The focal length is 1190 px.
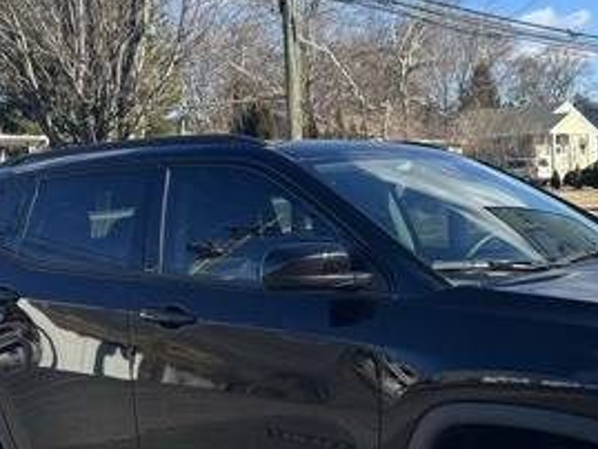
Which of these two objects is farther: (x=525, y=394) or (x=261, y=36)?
(x=261, y=36)

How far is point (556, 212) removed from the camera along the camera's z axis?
486cm

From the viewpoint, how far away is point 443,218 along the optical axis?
171 inches

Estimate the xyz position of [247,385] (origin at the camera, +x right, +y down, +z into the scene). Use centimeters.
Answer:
(-17, 56, 417)

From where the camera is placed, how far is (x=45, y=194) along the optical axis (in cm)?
539

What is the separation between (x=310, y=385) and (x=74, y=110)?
26.3 metres

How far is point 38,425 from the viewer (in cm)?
504

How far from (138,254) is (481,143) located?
62.9m

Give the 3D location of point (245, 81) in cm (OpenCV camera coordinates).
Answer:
(-177, -485, 4085)

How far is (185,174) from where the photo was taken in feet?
15.5

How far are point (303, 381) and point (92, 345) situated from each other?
3.69 ft

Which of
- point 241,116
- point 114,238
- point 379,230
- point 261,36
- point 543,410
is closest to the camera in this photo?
point 543,410

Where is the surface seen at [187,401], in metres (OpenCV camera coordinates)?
(-0.40, 0.64, 4.39)

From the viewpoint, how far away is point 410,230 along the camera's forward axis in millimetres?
4171

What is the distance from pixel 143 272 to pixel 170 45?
25864mm

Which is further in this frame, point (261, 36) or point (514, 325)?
point (261, 36)

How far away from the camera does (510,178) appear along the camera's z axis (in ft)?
17.0

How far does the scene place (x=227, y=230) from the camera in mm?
4529

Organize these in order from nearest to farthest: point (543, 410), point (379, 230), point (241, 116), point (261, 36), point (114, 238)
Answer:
point (543, 410) → point (379, 230) → point (114, 238) → point (261, 36) → point (241, 116)

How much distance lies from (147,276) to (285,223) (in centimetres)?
65

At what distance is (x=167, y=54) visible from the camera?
3007 centimetres

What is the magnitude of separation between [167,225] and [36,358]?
848 millimetres
